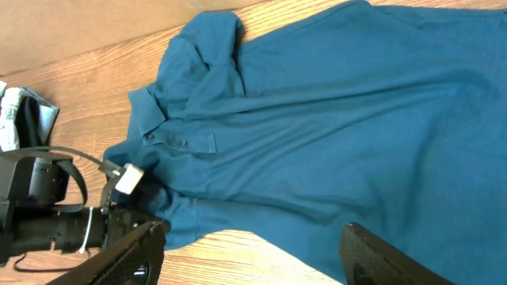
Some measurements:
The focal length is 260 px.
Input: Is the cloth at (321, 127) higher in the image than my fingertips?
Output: Yes.
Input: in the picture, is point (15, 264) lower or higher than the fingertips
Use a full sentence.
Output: Point (15, 264) is lower in the picture.
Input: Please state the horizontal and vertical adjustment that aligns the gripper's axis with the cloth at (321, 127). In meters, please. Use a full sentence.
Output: The alignment correction needed for the cloth at (321, 127) in the tool frame is 0.104 m right and 0.071 m down.
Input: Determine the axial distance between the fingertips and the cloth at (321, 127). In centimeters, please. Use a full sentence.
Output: To be level with the cloth at (321, 127), the gripper must still advance 29.4 cm.
